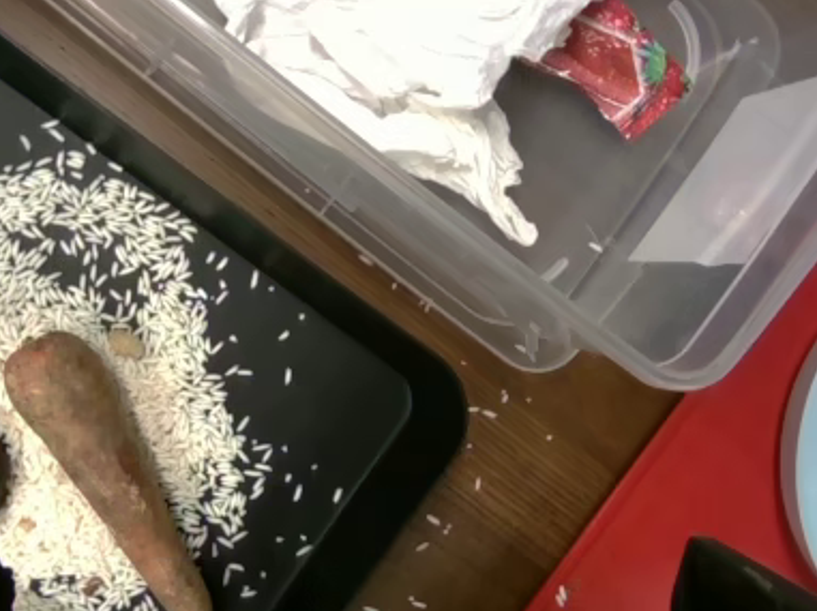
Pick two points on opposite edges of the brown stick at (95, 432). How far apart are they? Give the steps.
True size: about 10.6 cm
Endpoints: (29, 343), (201, 575)
Size in the image = sqrt((201 - 29)^2 + (575 - 343)^2) = 289 px
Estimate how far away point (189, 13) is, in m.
0.17
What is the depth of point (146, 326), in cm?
26.7
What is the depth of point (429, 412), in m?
0.28
